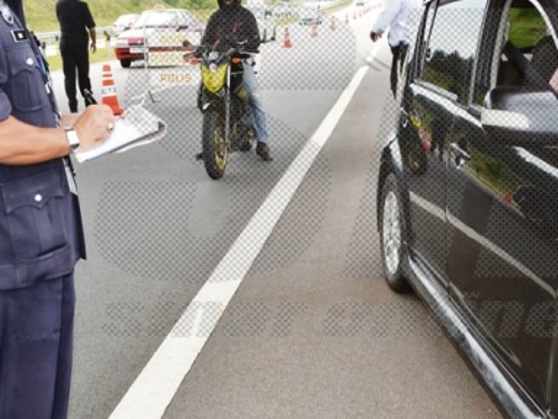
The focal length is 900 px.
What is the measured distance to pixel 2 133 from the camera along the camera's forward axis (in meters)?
2.41

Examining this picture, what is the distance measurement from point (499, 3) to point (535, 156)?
1.00 m

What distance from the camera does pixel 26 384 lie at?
2733 mm

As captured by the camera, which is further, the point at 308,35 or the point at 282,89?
the point at 308,35

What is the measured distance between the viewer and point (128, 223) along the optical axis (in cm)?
750

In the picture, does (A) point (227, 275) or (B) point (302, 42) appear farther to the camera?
(B) point (302, 42)

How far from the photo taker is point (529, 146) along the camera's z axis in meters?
2.91

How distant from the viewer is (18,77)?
255 cm

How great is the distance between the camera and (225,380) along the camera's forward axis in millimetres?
4260

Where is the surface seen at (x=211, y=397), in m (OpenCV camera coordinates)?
(-0.30, 0.84, 4.07)

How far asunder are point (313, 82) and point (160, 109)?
5386 mm

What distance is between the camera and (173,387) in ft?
13.8

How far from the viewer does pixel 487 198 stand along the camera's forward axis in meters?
3.42

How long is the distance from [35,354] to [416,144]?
8.19 feet

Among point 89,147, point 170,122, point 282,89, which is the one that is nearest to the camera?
point 89,147

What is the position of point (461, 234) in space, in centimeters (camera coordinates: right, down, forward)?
(77, 11, 375)

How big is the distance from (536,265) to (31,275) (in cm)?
159

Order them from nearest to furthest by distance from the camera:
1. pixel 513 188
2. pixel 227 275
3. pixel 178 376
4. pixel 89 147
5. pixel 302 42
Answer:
pixel 89 147
pixel 513 188
pixel 178 376
pixel 227 275
pixel 302 42

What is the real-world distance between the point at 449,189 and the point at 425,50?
1271 mm

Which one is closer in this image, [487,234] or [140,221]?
[487,234]

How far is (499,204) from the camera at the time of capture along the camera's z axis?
3284mm

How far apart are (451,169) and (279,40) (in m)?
28.1

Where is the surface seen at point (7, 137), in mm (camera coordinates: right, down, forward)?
(-716, -191, 2423)
